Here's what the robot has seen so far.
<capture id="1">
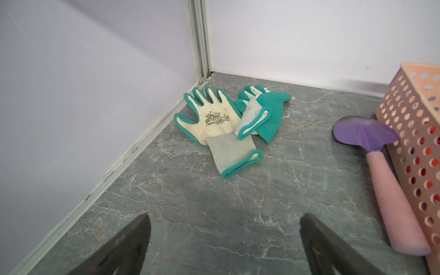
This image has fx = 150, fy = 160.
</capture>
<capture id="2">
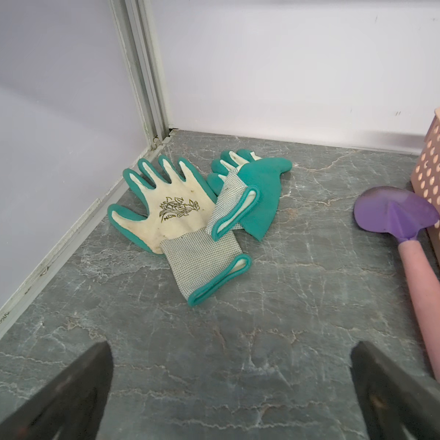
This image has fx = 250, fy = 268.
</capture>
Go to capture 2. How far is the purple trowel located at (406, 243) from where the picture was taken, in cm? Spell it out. twenty-two centimetres
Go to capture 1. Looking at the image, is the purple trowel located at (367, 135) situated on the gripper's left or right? right
